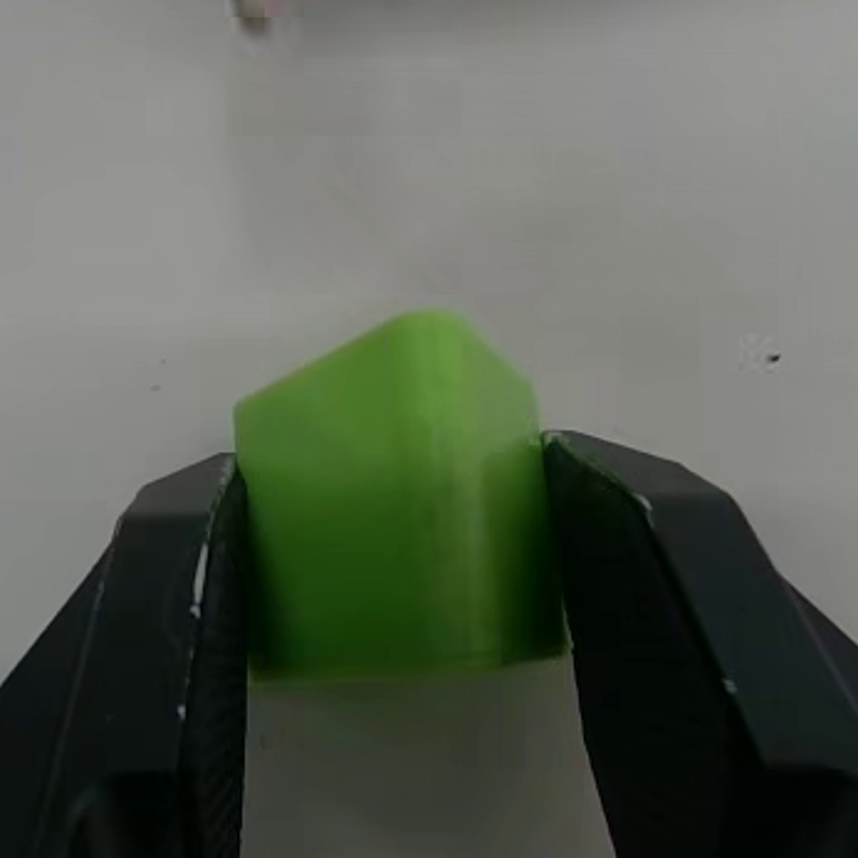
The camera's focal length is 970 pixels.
Check whether the width of the lime green block is under 0.067 m.
Options: No | Yes
Yes
Estimate the camera's range to the lime green block.
Options: 0.164 m | 0.039 m | 0.080 m | 0.019 m
0.080 m
